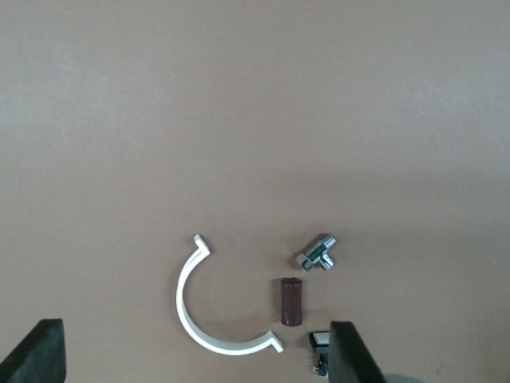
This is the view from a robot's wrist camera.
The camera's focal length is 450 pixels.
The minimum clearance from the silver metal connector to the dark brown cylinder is 1.6 cm.
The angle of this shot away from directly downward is 10 degrees.
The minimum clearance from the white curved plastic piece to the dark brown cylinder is 2.0 cm.
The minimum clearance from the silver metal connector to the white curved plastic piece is 9.3 cm.
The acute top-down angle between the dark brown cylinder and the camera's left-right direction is 89 degrees.
